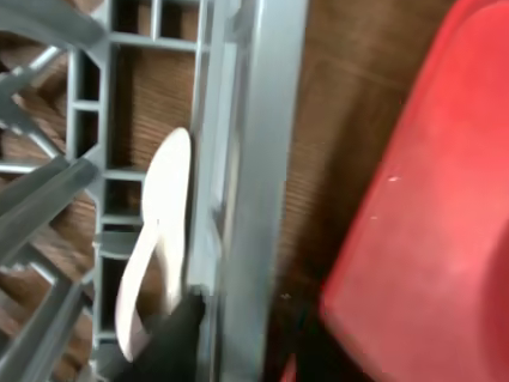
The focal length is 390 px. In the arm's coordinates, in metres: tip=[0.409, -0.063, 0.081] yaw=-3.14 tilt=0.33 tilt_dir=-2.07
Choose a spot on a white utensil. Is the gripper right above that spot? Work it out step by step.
White utensil: at (164, 210)
Spot straight below the gripper: (244, 304)
Error right in the image ~ -0.021 m
Error up in the image ~ 0.015 m
Image right, in the arm's axes = (cos(yaw), sin(yaw)) = (cos(-3.14), sin(-3.14)) = (-1.000, -0.002)
Image up, in the arm's axes = (-sin(yaw), cos(yaw)) = (0.002, -1.000)
Move = error right * image right + error up * image up = -0.021 * (-1.000, -0.002) + 0.015 * (0.002, -1.000) = (0.021, -0.015) m
New position = tip + move = (0.409, -0.063) + (0.021, -0.015) = (0.430, -0.078) m
Length of the move = sqrt(0.021**2 + (-0.015)**2) = 0.026 m
Lined up (within 0.02 m)? 0.026 >= 0.02, so no
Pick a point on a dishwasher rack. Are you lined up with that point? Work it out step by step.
Dishwasher rack: at (261, 94)
Spot straight below the gripper: (244, 304)
Error right in the image ~ -0.002 m
Error up in the image ~ 0.051 m
Image right, in the arm's axes = (cos(yaw), sin(yaw)) = (cos(-3.14), sin(-3.14)) = (-1.000, -0.002)
Image up, in the arm's axes = (-sin(yaw), cos(yaw)) = (0.002, -1.000)
Move = error right * image right + error up * image up = -0.002 * (-1.000, -0.002) + 0.051 * (0.002, -1.000) = (0.002, -0.051) m
New position = tip + move = (0.409, -0.063) + (0.002, -0.051) = (0.411, -0.114) m
Length of the move = sqrt(0.002**2 + (-0.051)**2) = 0.051 m
Lined up (within 0.02 m)? 0.051 >= 0.02, so no
